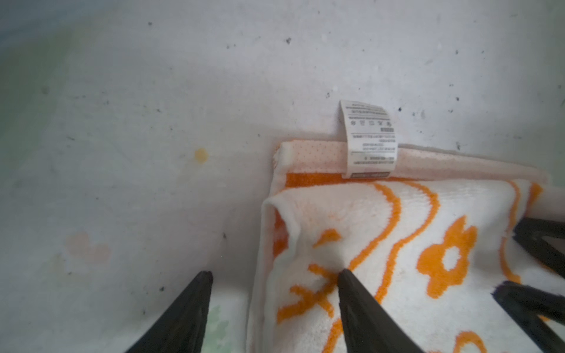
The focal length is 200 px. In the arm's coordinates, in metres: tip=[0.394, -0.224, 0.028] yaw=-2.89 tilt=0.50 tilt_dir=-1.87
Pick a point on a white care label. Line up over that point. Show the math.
White care label: pixel (369, 128)
Going straight down, the gripper lands at: (273, 284)
Gap right in the image ≈ 0.056 m
Gap up in the image ≈ 0.071 m
Image right, in the arm's axes = (cos(yaw), sin(yaw)) = (cos(-2.89), sin(-2.89)) = (-0.969, -0.249)
Image up, in the arm's axes = (-sin(yaw), cos(yaw)) = (0.249, -0.969)
Move = gap right × image right + gap up × image up = 0.056 × (-0.969, -0.249) + 0.071 × (0.249, -0.969) = (-0.037, -0.083) m
New position = tip + move = (0.394, -0.224) + (-0.037, -0.083) = (0.357, -0.307) m
Length of the move = √((-0.037)² + (-0.083)²) = 0.091 m
Lined up before the move (within 0.02 m)? 0.091 ≥ 0.02, so no
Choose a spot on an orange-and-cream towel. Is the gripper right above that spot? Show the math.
Orange-and-cream towel: pixel (420, 238)
Going straight down, the gripper lands at: (273, 284)
Gap right in the image ≈ 0.076 m
Gap up in the image ≈ 0.017 m
Image right, in the arm's axes = (cos(yaw), sin(yaw)) = (cos(-2.89), sin(-2.89)) = (-0.969, -0.249)
Image up, in the arm's axes = (-sin(yaw), cos(yaw)) = (0.249, -0.969)
Move = gap right × image right + gap up × image up = 0.076 × (-0.969, -0.249) + 0.017 × (0.249, -0.969) = (-0.069, -0.035) m
New position = tip + move = (0.394, -0.224) + (-0.069, -0.035) = (0.325, -0.259) m
Length of the move = √((-0.069)² + (-0.035)²) = 0.077 m
Lined up (within 0.02 m)? 0.077 ≥ 0.02, so no
